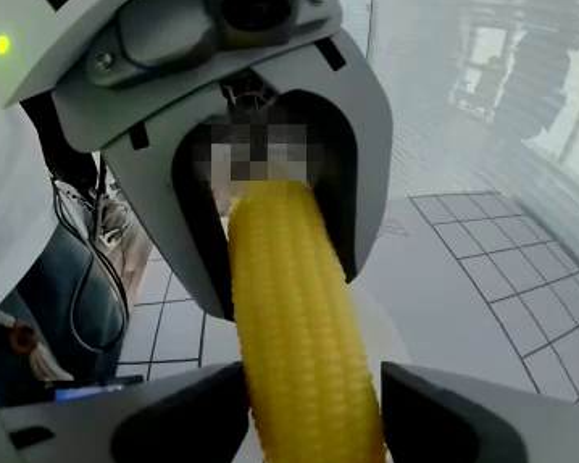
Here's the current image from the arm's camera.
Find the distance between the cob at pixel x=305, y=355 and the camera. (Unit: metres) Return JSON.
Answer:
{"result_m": 0.072}
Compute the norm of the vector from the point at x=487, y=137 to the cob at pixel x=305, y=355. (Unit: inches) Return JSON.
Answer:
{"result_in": 21.7}
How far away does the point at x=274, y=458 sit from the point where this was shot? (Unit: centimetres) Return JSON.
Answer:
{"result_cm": 5.8}
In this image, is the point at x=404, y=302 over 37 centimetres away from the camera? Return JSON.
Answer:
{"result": false}
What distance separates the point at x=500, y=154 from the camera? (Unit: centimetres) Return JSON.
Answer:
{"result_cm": 35.9}
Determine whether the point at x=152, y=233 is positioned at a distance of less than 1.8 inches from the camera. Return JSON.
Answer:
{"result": false}
